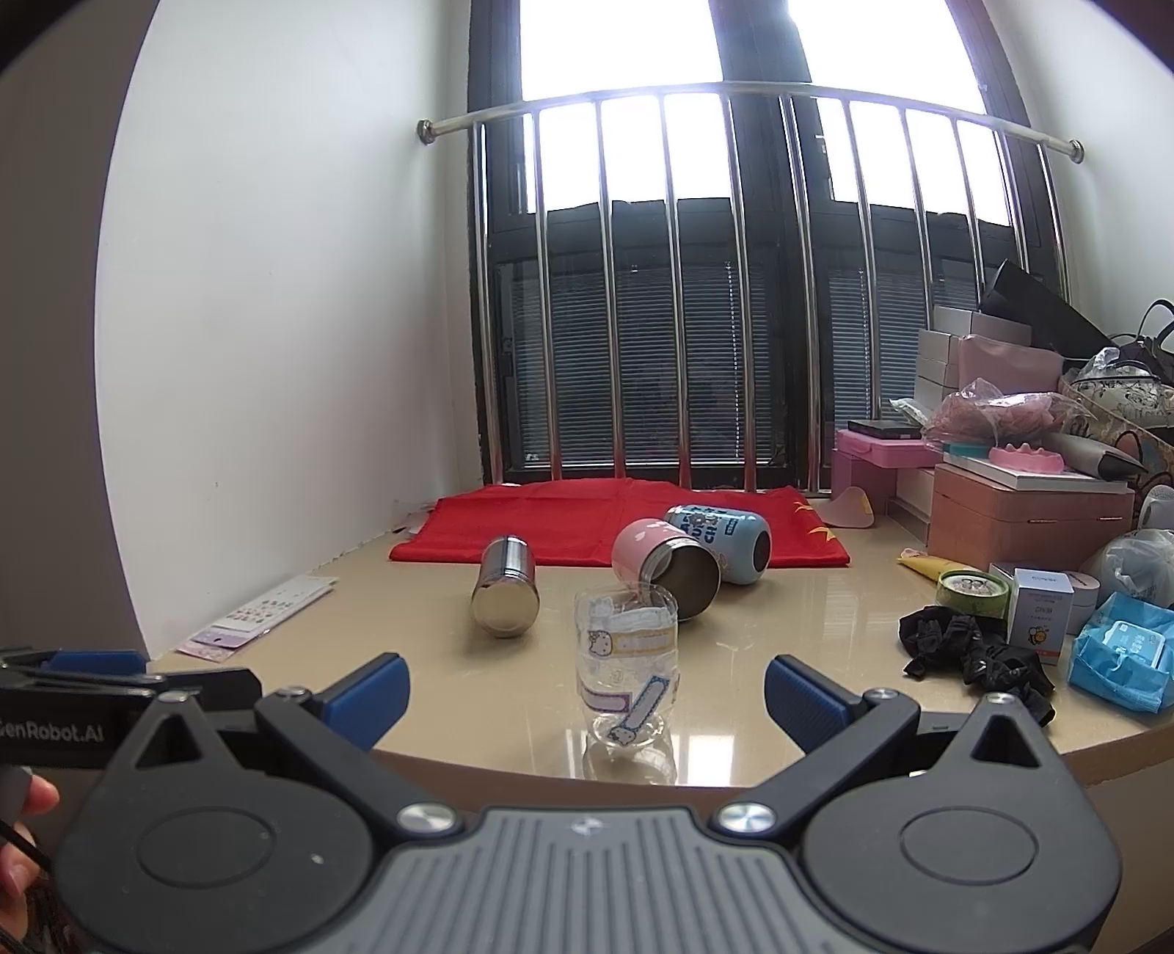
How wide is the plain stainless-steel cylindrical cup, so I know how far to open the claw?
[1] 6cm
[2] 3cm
[1] 6cm
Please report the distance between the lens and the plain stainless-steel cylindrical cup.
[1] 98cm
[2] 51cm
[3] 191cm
[2] 51cm
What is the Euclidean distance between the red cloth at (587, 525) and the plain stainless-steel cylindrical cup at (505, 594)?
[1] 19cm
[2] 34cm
[2] 34cm
